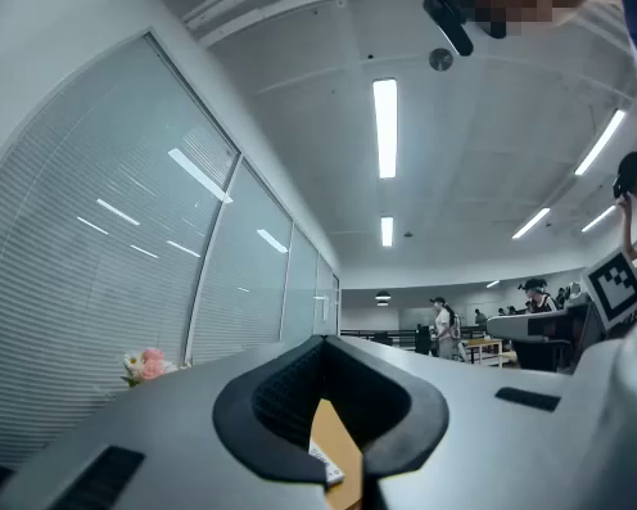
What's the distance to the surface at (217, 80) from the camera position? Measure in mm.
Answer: 1048 mm
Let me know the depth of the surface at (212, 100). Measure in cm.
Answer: 104.6 cm
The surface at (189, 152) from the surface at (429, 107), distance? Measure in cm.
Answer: 285.2 cm
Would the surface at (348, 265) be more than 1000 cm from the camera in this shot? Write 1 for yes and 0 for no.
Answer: 0
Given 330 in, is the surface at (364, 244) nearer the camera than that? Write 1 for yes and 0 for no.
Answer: 1
